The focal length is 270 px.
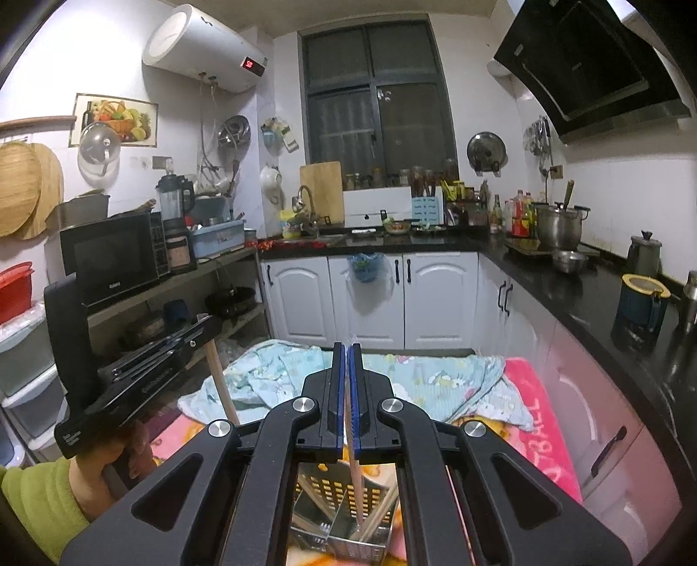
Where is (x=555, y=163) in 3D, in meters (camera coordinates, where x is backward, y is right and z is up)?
(-1.080, 1.224, 0.714)

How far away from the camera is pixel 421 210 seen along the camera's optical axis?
1769 mm

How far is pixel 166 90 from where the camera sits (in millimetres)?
999

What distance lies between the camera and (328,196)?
6.185 feet

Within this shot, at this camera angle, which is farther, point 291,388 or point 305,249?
point 305,249

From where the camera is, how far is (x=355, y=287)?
1.490 m

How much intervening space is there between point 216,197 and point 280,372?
1.239 metres

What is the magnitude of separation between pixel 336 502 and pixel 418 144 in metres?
2.068

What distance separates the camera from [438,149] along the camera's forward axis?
5.571 ft

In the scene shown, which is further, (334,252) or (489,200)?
(489,200)

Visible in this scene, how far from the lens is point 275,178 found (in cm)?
175.8

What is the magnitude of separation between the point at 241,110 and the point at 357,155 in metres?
0.978

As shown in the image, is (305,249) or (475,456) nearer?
(475,456)

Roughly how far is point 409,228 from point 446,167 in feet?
1.828

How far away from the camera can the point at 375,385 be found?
94 millimetres

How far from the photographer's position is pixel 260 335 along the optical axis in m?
1.607

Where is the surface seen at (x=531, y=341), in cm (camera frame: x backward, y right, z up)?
(-65.8, 56.2, -16.7)

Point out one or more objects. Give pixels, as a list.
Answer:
- metal utensil holder (344, 518)
- thin wooden chopstick (355, 483)
